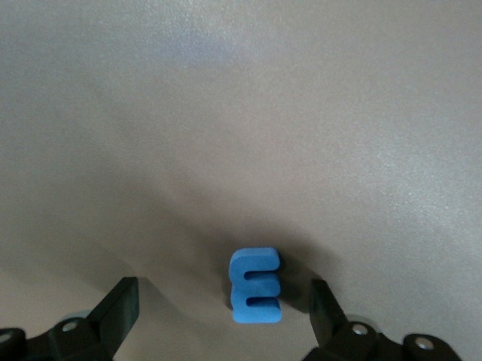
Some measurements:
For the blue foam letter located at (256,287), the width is 2.3 centimetres.
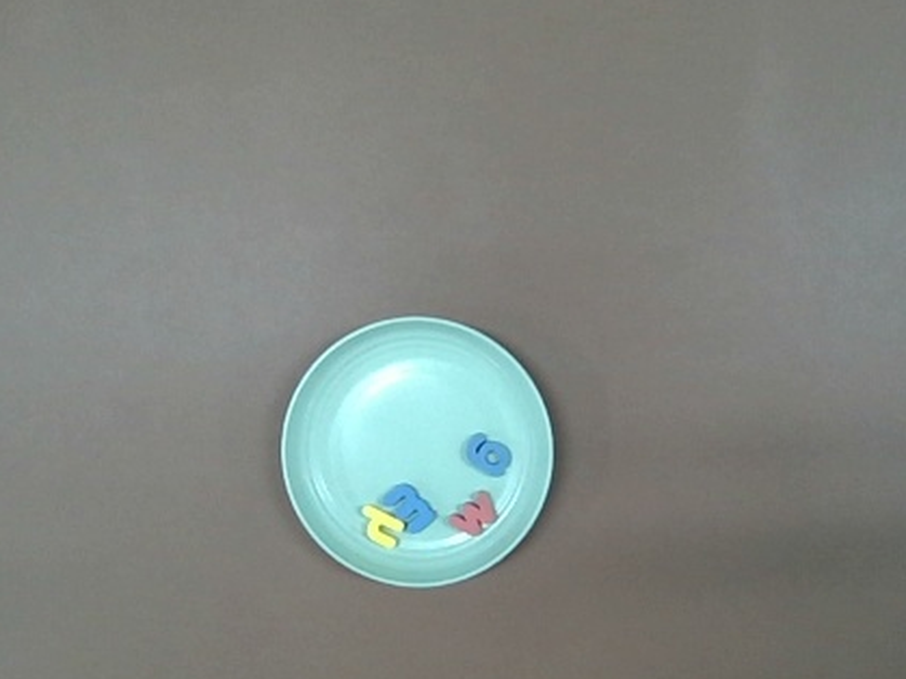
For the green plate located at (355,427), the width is 20.0 centimetres.
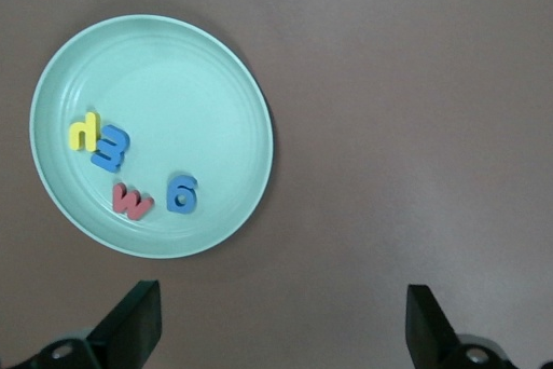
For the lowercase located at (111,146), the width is 2.4 centimetres.
